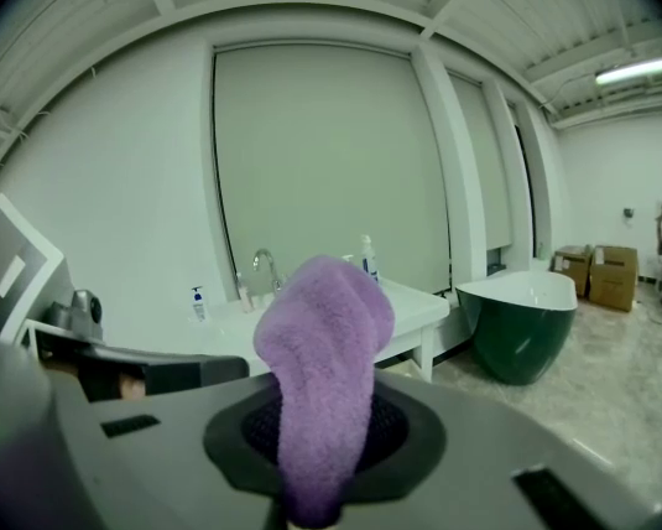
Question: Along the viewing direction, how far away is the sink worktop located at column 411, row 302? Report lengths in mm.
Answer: Somewhere near 585 millimeters.

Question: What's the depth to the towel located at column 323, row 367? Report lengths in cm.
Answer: Approximately 7.3 centimeters.

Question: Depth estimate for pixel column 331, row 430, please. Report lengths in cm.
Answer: Looks like 6.5 centimeters.

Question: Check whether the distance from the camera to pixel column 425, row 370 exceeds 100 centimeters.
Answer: No

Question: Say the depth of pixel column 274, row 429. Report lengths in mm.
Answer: It's 70 millimeters away.

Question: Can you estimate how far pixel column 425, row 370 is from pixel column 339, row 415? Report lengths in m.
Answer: That's roughly 0.670 meters.

